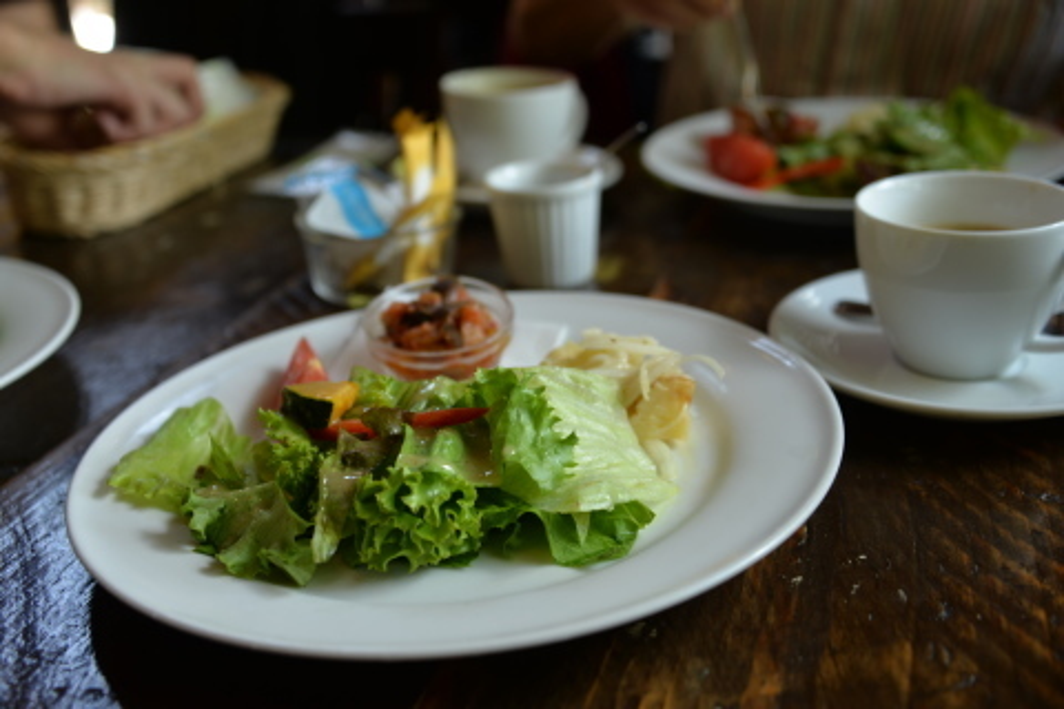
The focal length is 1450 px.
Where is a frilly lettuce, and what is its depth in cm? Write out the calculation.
Pixel: (408, 479)
Endpoints: (111, 484), (652, 466)
Span in pixels = √((652 - 111)² + (484 - 466)²) = 541 px
Physical span ≈ 18.0 cm
Distance = focal length · physical span / span in pixels = 1450 · 18.0 / 541 = 48.2 cm
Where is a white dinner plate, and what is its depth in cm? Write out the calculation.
Pixel: (486, 599)
Endpoints: (80, 559), (839, 446)
Span in pixels = √((839 - 80)² + (559 - 446)²) = 767 px
Physical span ≈ 24.8 cm
Distance = focal length · physical span / span in pixels = 1450 · 24.8 / 767 = 46.9 cm
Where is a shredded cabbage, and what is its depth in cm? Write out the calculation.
Pixel: (641, 386)
Endpoints: (586, 331), (688, 437)
Span in pixels = √((688 - 586)² + (437 - 331)²) = 147 px
Physical span ≈ 5.5 cm
Distance = focal length · physical span / span in pixels = 1450 · 5.5 / 147 = 54.3 cm
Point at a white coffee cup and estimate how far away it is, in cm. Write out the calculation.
Pixel: (510, 116)
Endpoints: (448, 122), (586, 107)
Span in pixels = √((586 - 448)² + (122 - 107)²) = 139 px
Physical span ≈ 8.0 cm
Distance = focal length · physical span / span in pixels = 1450 · 8.0 / 139 = 83.5 cm
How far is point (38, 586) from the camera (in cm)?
49.0
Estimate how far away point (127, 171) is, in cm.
83.4
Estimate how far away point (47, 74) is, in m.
0.787
